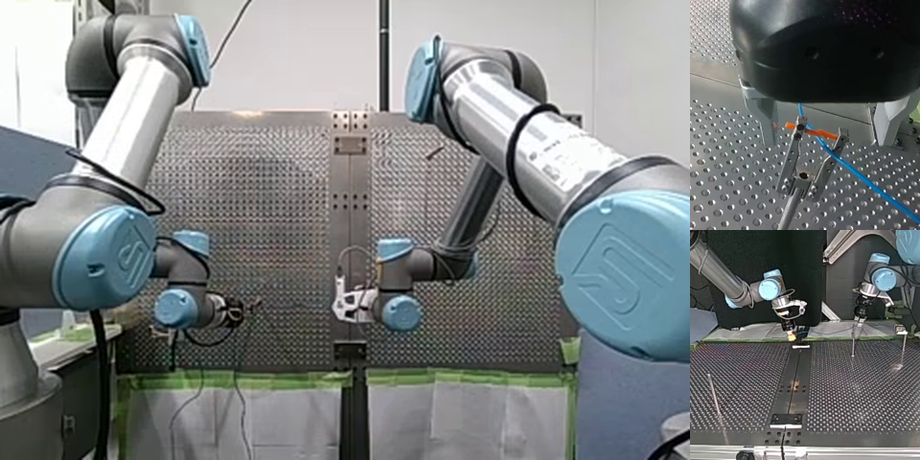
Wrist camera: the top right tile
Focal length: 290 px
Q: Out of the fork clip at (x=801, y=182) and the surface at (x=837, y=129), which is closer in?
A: The fork clip at (x=801, y=182), by the look of it.
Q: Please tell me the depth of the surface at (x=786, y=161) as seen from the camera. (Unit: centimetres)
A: 18.3cm, roughly.
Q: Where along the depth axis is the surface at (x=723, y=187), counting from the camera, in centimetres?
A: That's 31.7cm.
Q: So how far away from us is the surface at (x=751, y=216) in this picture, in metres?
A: About 0.297m from the camera.
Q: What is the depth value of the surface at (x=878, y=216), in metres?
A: Looks like 0.341m.
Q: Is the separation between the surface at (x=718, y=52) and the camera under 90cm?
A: Yes.
